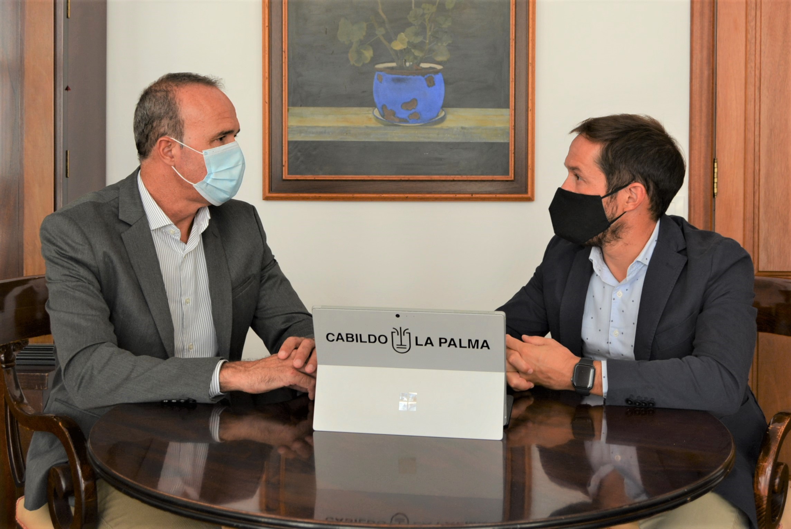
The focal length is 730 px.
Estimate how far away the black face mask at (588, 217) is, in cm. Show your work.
Edge pixels: (550, 215), (621, 215)
Real span ≈ 13.1 cm
Span in pixels = 621 − 550 = 71 px
Distance from the camera = focal length × real span / span in pixels = 730 × 13.1 / 71 = 134.7 cm
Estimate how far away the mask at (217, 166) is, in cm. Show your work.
Edge pixels: (179, 176), (238, 143)
Real span ≈ 12.8 cm
Span in pixels = √((238 − 179)² + (176 − 143)²) = 68 px
Distance from the camera = focal length × real span / span in pixels = 730 × 12.8 / 68 = 137.4 cm
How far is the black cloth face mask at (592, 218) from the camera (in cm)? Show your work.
Edge pixels: (550, 215), (621, 215)
Real span ≈ 13.1 cm
Span in pixels = 621 − 550 = 71 px
Distance from the camera = focal length × real span / span in pixels = 730 × 13.1 / 71 = 134.7 cm
